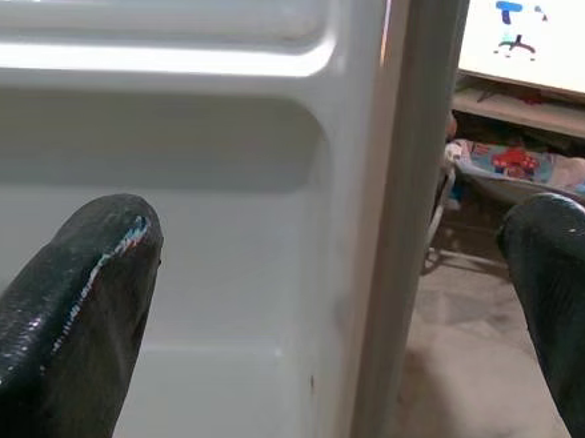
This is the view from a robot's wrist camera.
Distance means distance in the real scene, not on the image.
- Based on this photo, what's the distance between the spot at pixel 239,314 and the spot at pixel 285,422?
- around 6.3 cm
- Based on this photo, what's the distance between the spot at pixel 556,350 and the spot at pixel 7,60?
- around 18.7 cm
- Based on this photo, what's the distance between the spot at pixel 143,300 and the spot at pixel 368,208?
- around 11.3 cm
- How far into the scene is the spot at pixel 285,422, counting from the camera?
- around 28.2 cm
